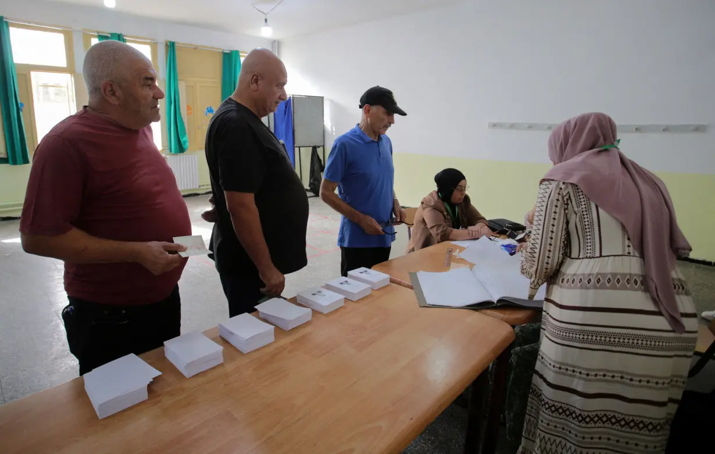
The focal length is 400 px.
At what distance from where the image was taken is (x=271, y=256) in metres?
1.48

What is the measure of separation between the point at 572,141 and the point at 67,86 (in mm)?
7020

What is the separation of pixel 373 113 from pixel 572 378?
1.54 m

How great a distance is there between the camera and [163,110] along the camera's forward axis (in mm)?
6828

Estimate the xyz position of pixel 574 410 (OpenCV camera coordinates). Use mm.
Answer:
(649, 549, 1188)

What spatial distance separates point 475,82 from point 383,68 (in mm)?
1674

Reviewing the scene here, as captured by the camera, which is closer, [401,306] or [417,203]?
[401,306]

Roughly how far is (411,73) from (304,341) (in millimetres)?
5583

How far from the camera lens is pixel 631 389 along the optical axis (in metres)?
1.16

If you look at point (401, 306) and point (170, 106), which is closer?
point (401, 306)

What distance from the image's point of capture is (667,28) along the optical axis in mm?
3838

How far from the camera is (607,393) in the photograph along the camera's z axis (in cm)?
117

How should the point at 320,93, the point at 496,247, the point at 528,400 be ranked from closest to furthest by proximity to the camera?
1. the point at 528,400
2. the point at 496,247
3. the point at 320,93

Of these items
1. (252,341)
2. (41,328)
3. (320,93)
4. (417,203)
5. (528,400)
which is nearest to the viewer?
(252,341)

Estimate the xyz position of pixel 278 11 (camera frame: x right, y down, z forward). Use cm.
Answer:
(-118, -321, 593)

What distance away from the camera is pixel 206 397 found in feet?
2.86

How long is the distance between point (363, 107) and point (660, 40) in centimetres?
357

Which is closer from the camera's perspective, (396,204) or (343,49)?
(396,204)

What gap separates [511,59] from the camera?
16.0ft

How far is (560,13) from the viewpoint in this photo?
4.42 metres

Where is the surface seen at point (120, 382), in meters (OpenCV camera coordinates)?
(-0.51, 0.34, 0.86)

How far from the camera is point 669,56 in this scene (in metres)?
3.85

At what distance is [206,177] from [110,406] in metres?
7.23
